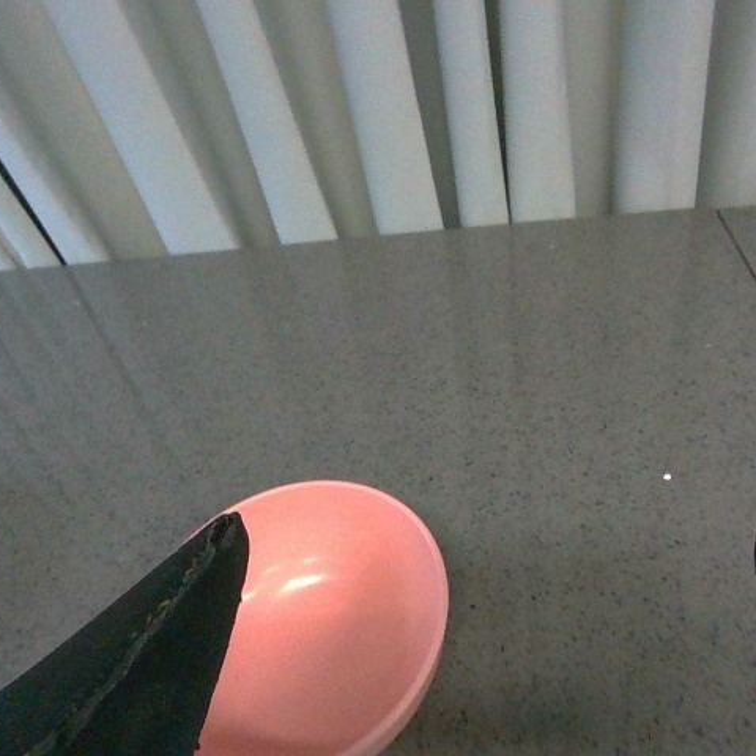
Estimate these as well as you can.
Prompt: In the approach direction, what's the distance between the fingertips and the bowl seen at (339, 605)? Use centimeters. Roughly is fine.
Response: 14 cm.

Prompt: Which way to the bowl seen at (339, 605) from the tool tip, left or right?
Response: Left.

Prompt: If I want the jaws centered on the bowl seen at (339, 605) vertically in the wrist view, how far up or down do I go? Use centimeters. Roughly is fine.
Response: Down: 18 cm.

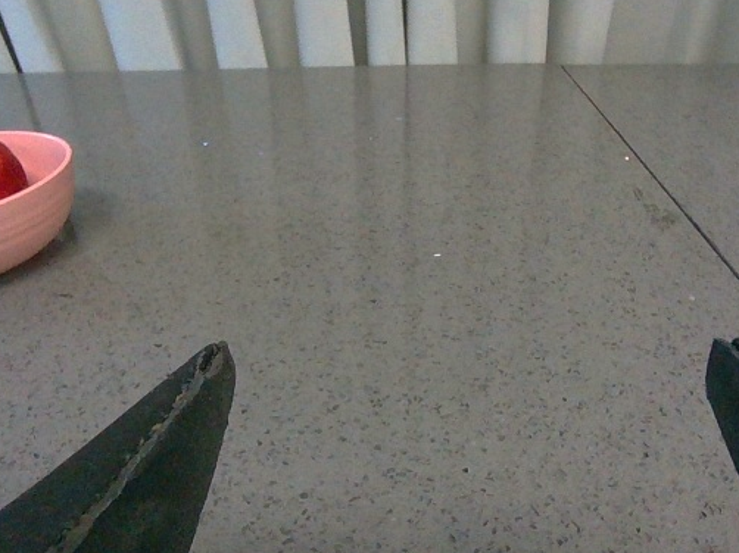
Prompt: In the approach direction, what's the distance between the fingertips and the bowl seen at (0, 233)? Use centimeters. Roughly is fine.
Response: 18 cm.

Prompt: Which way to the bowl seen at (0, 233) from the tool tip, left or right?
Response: Left.

